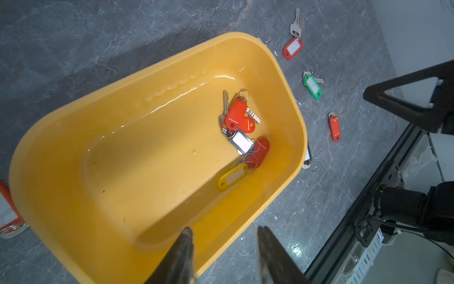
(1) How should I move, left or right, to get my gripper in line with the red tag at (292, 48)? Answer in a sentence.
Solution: Relative to the end effector, the red tag at (292, 48) falls on the right.
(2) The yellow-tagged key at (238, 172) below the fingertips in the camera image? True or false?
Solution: False.
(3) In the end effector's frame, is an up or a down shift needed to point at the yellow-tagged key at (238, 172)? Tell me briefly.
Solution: It's down.
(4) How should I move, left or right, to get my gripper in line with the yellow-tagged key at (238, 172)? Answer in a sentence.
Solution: Relative to the end effector, the yellow-tagged key at (238, 172) falls on the right.
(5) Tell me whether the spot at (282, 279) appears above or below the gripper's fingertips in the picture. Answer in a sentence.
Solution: In the picture, the spot at (282, 279) is below the gripper's fingertips.
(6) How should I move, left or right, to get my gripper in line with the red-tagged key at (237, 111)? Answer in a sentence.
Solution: Relative to the end effector, the red-tagged key at (237, 111) falls on the right.
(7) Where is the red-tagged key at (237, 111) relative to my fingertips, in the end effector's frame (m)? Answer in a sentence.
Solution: The gripper should go 0.016 m to the right, 0.025 m up and 0.151 m forward.
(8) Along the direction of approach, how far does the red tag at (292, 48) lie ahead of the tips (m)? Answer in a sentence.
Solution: The gripper's remaining advance to be level with the red tag at (292, 48) is 0.254 m.
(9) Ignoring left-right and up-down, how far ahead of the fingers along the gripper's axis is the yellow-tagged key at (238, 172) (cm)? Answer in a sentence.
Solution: Moving straight along its axis, the tool tip reaches the level of the yellow-tagged key at (238, 172) after 11.8 cm.
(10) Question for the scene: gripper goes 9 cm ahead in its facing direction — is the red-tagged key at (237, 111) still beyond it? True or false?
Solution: True.
